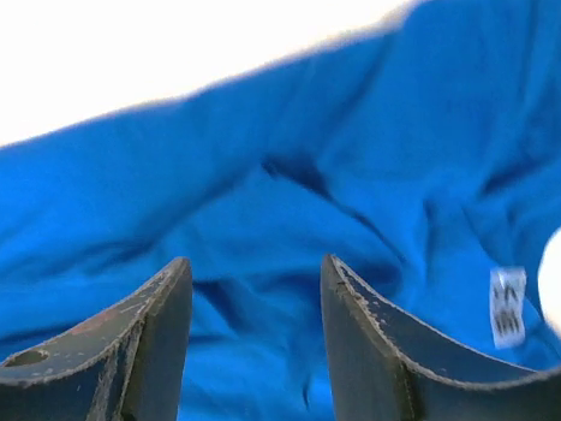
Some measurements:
Is the gap between the fingertips and the blue cloth @ (422, 150) smaller than 50 millimeters? Format: JSON
Answer: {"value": false}
